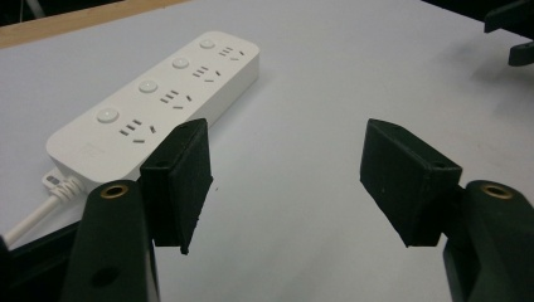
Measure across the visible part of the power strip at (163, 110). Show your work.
Actual span ≈ 21.1 cm
Edges: (50, 185), (257, 48)
Span in the image = √((257 − 50)² + (185 − 48)²) = 248 px
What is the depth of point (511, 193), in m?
0.069
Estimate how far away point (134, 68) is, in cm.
29.5
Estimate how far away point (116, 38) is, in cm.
33.0
